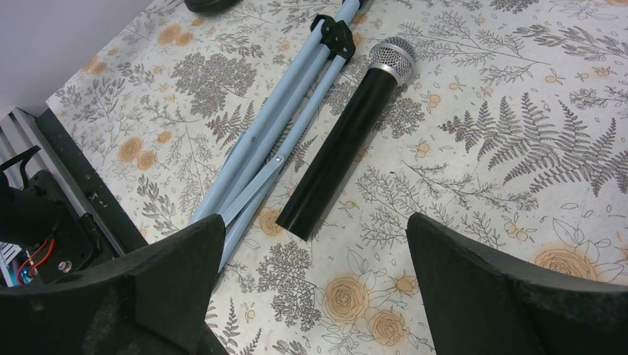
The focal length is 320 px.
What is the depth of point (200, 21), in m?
0.52
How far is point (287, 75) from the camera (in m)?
0.34
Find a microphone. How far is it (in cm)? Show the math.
Location: (393, 55)
Edge pixels: (296, 234), (404, 40)
Span in pixels = √((404 − 296)² + (234 − 40)²) = 222 px
Actual span ≈ 22.1 cm
Distance = focal length × actual span ÷ span in pixels = 320 × 22.1 ÷ 222 = 31.9 cm
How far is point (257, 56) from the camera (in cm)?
44.5
